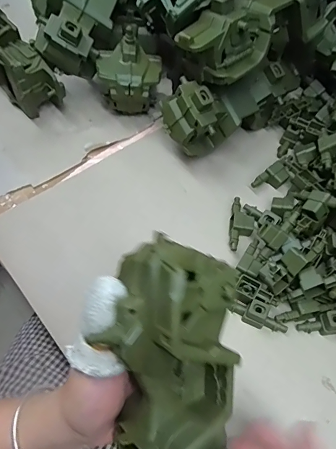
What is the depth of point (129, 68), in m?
0.424
